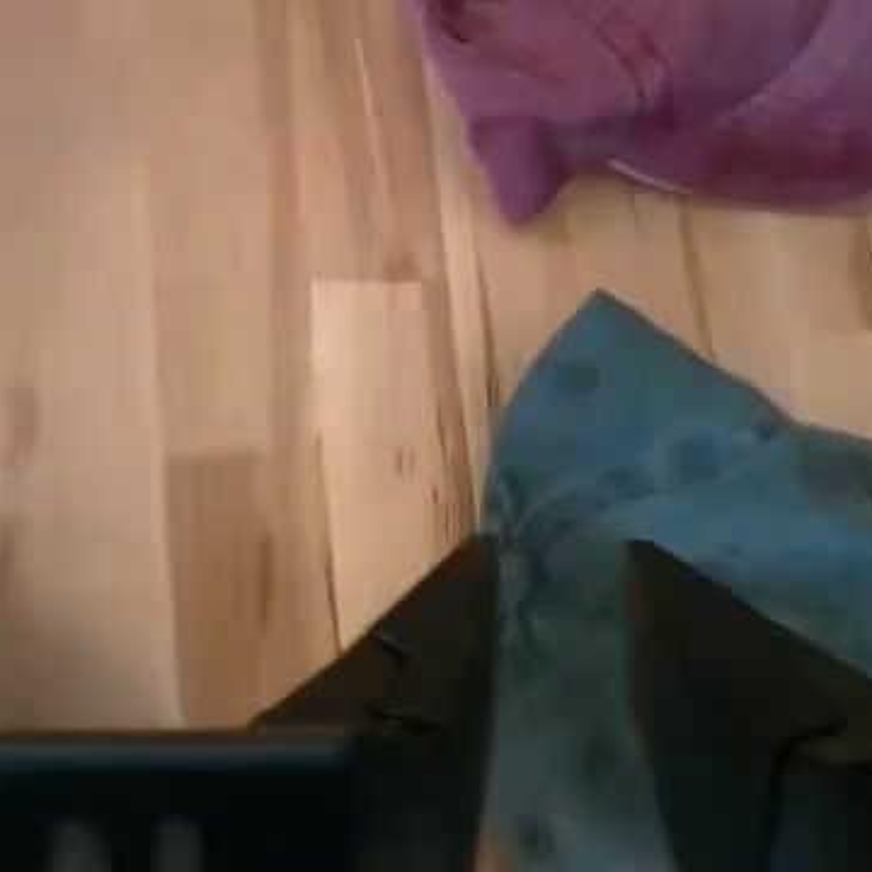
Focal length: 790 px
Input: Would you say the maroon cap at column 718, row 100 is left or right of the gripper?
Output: right
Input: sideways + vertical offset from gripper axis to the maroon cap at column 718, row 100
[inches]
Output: right 2.4 in, then up 2.9 in
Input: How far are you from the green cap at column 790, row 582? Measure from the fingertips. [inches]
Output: roughly 5.0 in
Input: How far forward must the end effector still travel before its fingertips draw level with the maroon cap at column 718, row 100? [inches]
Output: roughly 7.5 in
